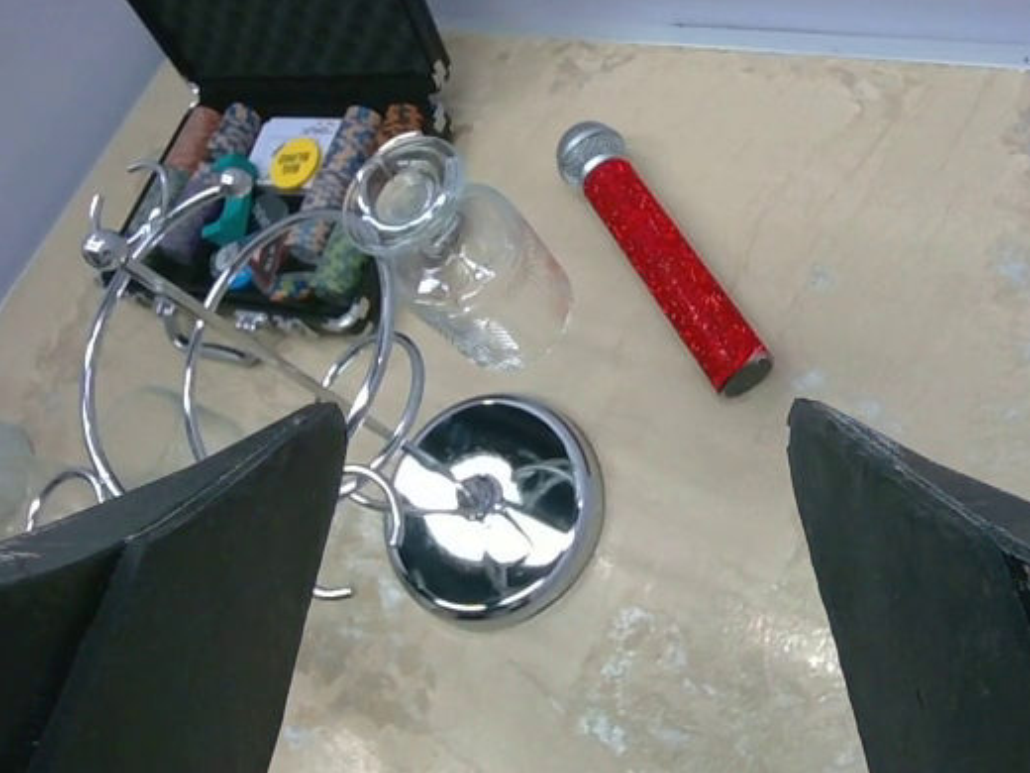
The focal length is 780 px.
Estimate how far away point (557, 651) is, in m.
0.451
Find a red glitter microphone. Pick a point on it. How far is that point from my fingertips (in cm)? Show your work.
Where the fingertips would meet: pixel (561, 419), depth ~ 14.9 cm
Red glitter microphone: pixel (670, 258), depth ~ 49.9 cm
Forward = object depth - fingertip depth = 49.9 - 14.9 = 35.0 cm
Right of the fingertips ~ 6.7 cm
Down from the fingertips ~ -6.0 cm
Distance = sqrt(forward**2 + right**2 + down**2) = sqrt(35.0**2 + 6.7**2 + (-6.0)**2) = 36.1 cm
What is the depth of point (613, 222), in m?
0.533
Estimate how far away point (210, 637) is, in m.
0.096
